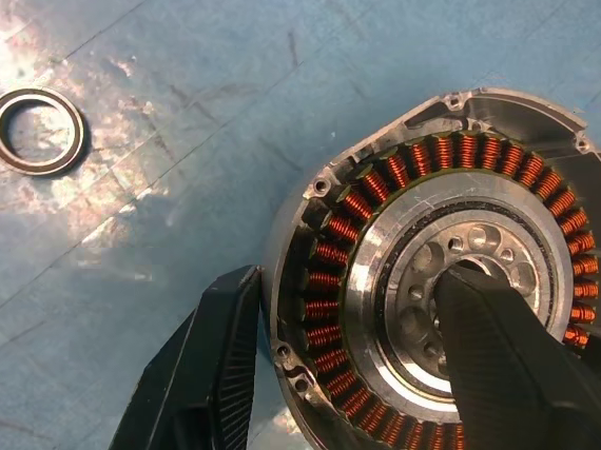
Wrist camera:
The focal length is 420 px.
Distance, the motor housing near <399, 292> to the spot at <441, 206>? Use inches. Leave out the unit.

0.9

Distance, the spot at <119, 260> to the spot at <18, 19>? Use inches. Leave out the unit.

2.5

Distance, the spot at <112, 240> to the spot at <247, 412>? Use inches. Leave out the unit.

2.2

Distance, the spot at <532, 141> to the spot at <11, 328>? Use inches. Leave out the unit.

5.7

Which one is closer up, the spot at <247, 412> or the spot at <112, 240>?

spot at <247, 412>

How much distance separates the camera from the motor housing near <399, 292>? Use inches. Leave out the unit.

3.9

